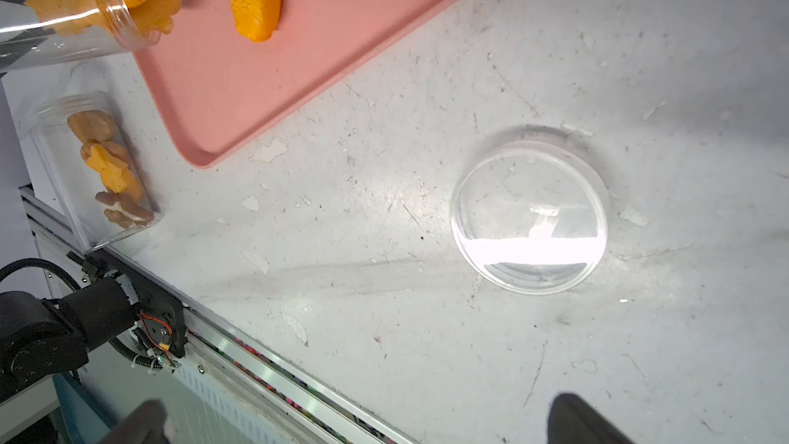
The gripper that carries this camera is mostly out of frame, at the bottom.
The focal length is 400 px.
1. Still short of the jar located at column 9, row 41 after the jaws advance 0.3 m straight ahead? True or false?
False.
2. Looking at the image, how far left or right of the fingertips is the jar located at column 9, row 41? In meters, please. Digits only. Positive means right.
-0.188
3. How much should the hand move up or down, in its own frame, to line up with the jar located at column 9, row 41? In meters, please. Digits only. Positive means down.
-0.060
